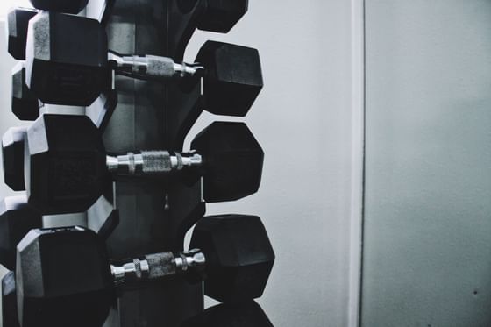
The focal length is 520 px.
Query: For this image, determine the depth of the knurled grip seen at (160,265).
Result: 70.0 cm
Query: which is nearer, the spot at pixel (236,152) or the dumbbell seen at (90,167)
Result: the dumbbell seen at (90,167)
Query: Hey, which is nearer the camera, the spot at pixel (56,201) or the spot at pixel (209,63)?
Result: the spot at pixel (56,201)
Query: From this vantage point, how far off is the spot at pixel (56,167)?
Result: 62.0 cm
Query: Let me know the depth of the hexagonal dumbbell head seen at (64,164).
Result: 62.7 cm
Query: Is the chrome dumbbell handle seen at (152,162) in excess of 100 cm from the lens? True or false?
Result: false
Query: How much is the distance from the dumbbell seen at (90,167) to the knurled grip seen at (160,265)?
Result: 16.5 cm
